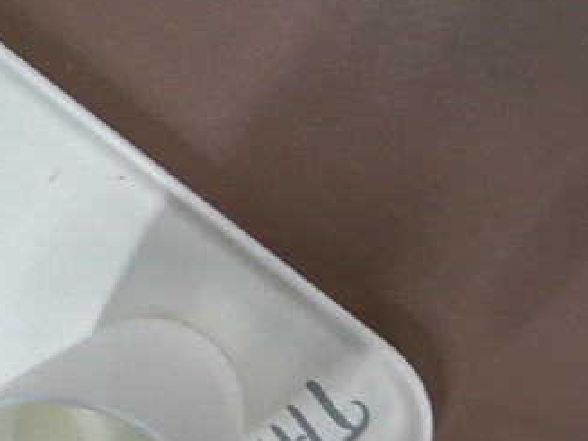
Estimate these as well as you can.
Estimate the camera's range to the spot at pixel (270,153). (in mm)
That's 207 mm.
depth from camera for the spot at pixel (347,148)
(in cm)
The camera is 20.5 cm from the spot at pixel (347,148).
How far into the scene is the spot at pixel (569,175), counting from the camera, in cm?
20.3 cm.
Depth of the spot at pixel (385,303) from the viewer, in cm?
Around 21.2 cm.
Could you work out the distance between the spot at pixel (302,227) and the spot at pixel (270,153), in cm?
Roughly 2.4 cm.
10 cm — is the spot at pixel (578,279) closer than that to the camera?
no
